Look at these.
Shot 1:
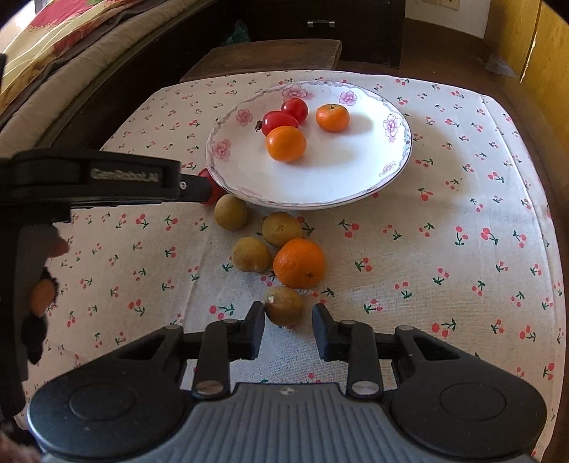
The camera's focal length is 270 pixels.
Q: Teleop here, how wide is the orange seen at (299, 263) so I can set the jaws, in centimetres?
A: About 3.4 cm, judging by the image.
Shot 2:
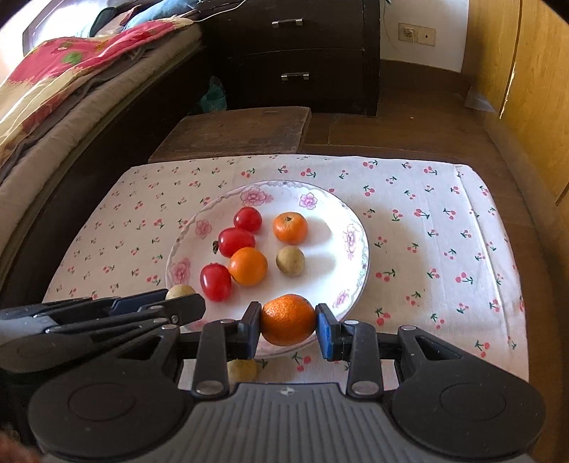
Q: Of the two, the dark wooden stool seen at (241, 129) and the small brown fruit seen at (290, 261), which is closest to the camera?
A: Going with the small brown fruit.
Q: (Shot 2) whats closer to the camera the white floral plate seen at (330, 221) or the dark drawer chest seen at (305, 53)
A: The white floral plate, by the look of it.
